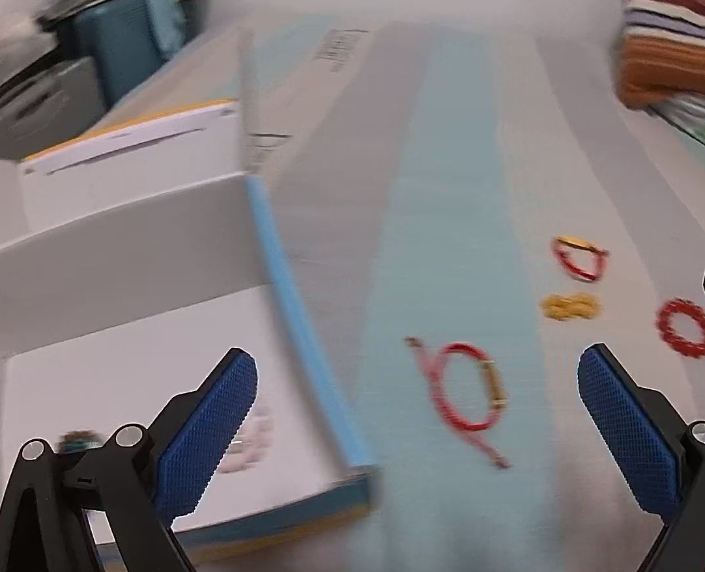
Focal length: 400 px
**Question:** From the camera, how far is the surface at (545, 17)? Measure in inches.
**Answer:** 35.0 inches

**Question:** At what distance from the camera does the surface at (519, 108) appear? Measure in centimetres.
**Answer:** 64.9 centimetres

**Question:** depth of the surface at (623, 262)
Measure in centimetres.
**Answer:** 36.2 centimetres

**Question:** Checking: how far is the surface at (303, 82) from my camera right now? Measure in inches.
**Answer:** 29.7 inches

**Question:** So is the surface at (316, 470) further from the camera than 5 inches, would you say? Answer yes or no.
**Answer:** yes

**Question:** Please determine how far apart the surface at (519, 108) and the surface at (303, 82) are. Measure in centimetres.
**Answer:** 44.1 centimetres

